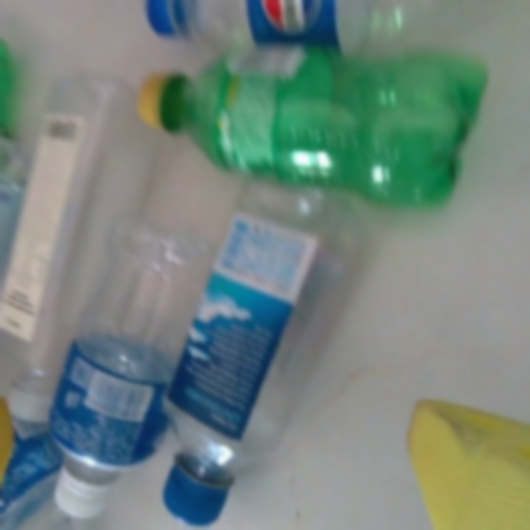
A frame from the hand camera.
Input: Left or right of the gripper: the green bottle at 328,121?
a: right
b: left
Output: a
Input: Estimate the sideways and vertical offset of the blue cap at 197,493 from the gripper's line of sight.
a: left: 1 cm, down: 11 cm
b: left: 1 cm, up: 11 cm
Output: a
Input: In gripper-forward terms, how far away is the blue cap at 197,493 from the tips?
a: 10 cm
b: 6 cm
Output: b
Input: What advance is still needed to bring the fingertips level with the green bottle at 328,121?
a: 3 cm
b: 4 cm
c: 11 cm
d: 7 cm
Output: c
